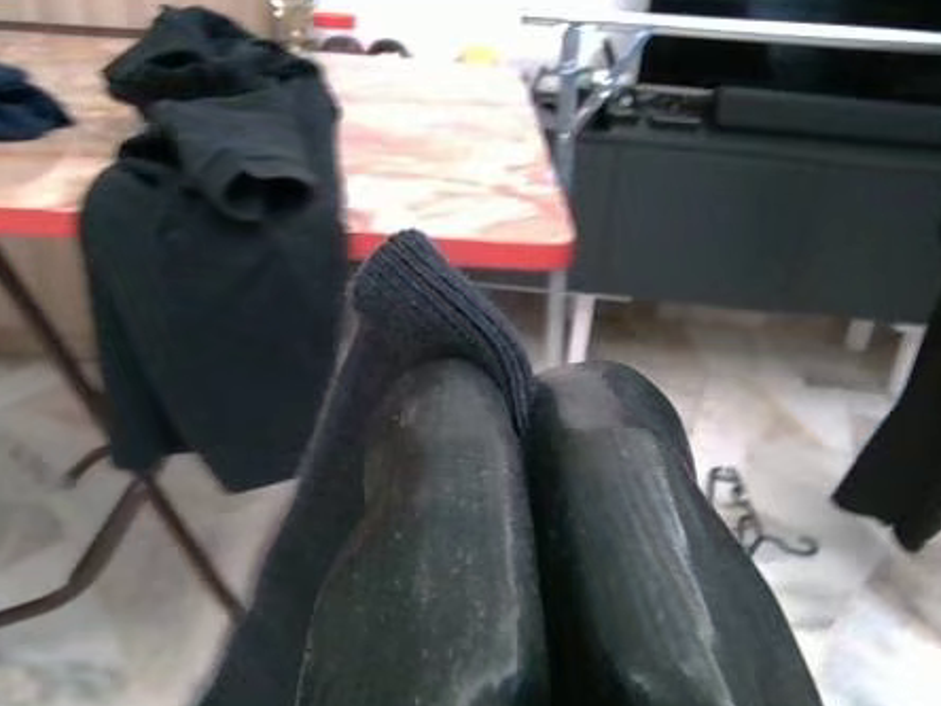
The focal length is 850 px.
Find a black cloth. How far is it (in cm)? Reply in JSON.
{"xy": [210, 225], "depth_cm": 53.2}
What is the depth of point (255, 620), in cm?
13.0
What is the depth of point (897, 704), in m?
1.120
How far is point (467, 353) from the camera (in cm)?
9.0
